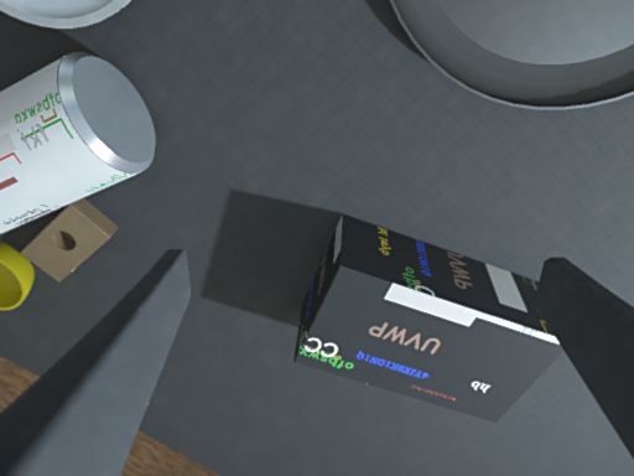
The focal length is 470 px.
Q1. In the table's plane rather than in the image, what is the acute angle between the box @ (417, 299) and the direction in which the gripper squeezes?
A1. 18°

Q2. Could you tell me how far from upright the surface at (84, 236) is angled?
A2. 90°

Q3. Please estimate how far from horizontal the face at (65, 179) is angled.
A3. 27°

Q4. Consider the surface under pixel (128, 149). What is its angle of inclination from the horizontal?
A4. 90°

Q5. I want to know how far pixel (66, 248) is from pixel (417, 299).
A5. 9 inches

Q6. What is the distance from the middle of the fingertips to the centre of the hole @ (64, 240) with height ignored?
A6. 9 inches

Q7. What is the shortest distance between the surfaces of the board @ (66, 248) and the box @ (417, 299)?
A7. 6 inches

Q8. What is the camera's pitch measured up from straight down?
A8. 33°

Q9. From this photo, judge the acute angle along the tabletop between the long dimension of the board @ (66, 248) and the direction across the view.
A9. 40°

